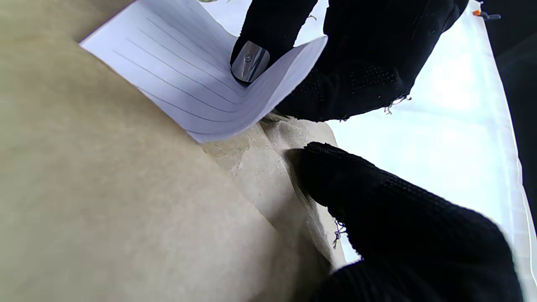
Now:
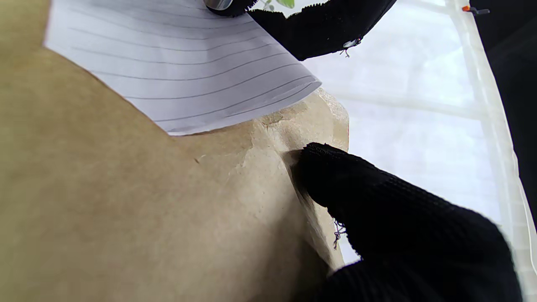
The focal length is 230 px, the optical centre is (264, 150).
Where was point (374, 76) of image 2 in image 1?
hidden
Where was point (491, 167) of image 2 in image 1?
[495, 174]
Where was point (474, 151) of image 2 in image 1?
[479, 157]
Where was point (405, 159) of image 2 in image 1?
[409, 162]
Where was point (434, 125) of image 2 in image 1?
[439, 129]
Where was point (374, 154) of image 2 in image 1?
[378, 156]
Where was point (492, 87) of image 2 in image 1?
[499, 93]
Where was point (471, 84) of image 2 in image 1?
[478, 90]
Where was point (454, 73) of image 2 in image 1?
[461, 78]
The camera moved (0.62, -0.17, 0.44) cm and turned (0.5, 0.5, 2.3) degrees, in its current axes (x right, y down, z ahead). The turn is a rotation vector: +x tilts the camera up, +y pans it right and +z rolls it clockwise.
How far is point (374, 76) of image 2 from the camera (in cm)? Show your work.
Match in image 1: hidden, so can't triangulate
Depth by eye: about 67.7 cm
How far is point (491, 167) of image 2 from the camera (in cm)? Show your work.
Match in image 1: (495, 174)
Lens distortion: small
Corrected for the turn = (495, 174) rotated by (-0.5, -0.5, -2.3) degrees = (492, 167)
Disparity in x = 492 - 491 = 1 px, too small to triangulate
Depth by eye: about 62.5 cm
